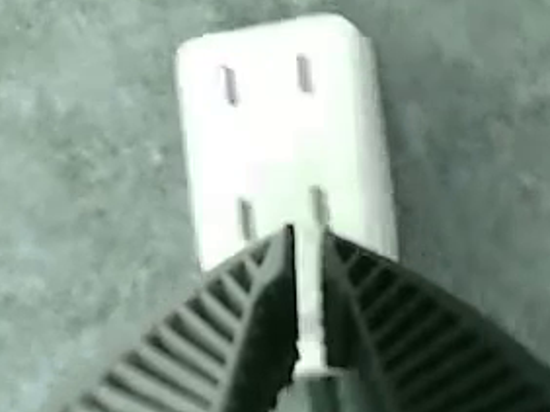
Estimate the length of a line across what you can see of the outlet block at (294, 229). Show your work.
Actual size ≈ 5.3 cm
Edges: (270, 24), (311, 371)
Size in pixels = √((311 - 270)² + (371 - 24)²) = 349 px
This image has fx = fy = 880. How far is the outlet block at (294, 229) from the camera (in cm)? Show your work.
Distance = focal length · actual size / size in pixels = 880 · 5.3 / 349 = 13.4 cm
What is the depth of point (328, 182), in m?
0.130
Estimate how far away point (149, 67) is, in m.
0.162
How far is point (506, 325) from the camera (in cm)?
15.5
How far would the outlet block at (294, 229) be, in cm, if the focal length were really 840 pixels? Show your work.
Distance = focal length · actual size / size in pixels = 840 · 5.3 / 349 = 12.8 cm
